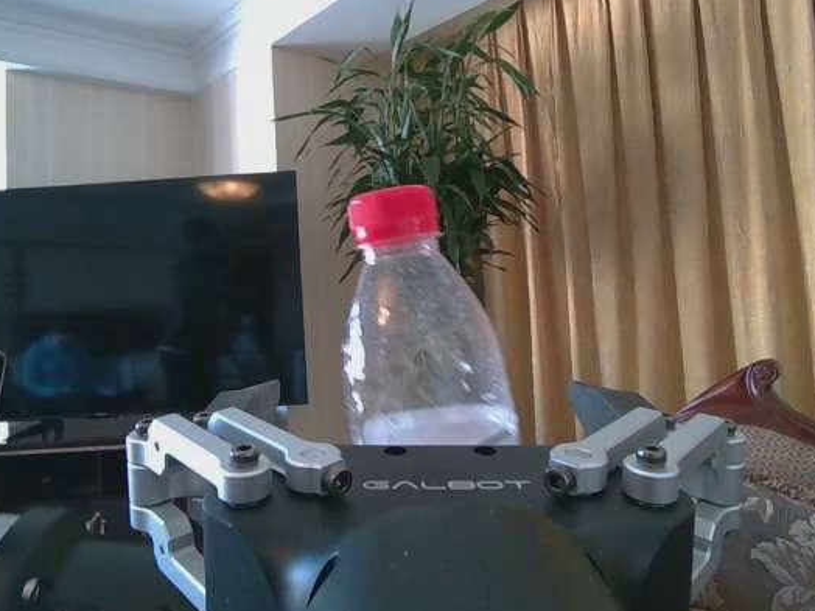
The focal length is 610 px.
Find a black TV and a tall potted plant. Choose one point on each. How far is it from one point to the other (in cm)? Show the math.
Black TV: at (131, 296), depth ≈ 237.8 cm
Tall potted plant: at (419, 123), depth ≈ 207.7 cm
Offset across the image ≈ 127.2 cm
Depth offset = 237.8 - 207.7 = 30.1 cm
Total distance = sqrt(offset across the image^2 + depth offset^2) = sqrt(127.2^2 + 30.1^2) = 130.7 cm
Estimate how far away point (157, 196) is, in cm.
243.0
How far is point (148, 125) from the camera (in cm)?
316.8
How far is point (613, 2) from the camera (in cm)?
237.1
